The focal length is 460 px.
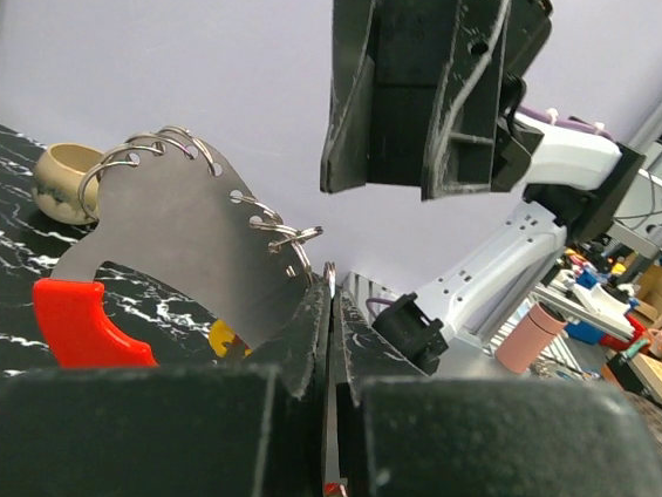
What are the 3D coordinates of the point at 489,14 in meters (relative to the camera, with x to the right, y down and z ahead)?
(0.070, -0.104, 0.199)

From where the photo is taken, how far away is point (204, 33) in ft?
2.365

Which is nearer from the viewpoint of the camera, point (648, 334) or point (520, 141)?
point (520, 141)

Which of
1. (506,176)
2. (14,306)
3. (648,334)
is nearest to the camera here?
(506,176)

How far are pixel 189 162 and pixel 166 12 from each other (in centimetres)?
70.1

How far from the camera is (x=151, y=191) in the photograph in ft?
0.458

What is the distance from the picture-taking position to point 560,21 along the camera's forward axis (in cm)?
69.4

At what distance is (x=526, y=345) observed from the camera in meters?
0.842

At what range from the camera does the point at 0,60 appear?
0.761m

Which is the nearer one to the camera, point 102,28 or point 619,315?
point 102,28

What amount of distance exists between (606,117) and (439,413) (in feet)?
2.921

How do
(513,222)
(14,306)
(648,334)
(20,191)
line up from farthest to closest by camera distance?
(648,334) → (20,191) → (513,222) → (14,306)

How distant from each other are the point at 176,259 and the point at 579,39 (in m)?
0.790

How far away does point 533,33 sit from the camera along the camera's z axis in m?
0.285

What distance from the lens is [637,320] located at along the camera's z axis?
3945 mm

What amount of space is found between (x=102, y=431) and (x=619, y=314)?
1.631 m

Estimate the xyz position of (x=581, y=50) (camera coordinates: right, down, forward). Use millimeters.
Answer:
(403, -317, 713)

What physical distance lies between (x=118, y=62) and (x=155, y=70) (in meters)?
0.061

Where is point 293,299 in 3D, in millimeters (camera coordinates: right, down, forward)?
(-12, 16, 149)

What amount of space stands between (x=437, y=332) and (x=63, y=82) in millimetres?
730

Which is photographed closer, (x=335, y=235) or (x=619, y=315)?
(x=335, y=235)

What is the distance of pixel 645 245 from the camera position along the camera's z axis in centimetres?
90.6

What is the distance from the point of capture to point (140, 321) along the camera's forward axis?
541 mm
